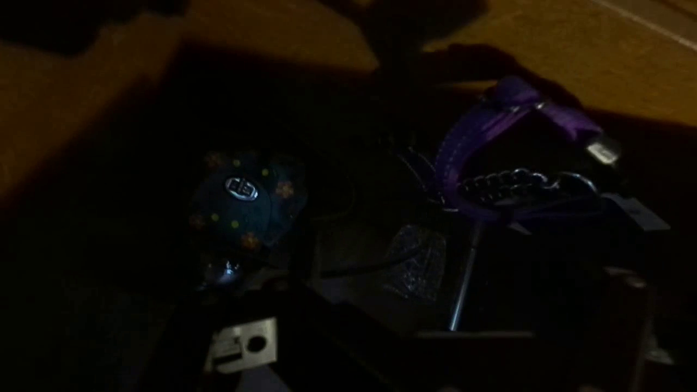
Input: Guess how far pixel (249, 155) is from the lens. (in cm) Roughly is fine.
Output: 35
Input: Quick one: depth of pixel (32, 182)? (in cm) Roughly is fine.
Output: 19
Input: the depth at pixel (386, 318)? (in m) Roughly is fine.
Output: 0.43
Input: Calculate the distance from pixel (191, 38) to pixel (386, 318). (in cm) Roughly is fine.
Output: 33
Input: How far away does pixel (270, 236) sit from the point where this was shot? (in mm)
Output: 350
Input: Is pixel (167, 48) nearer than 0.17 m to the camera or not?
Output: Nope
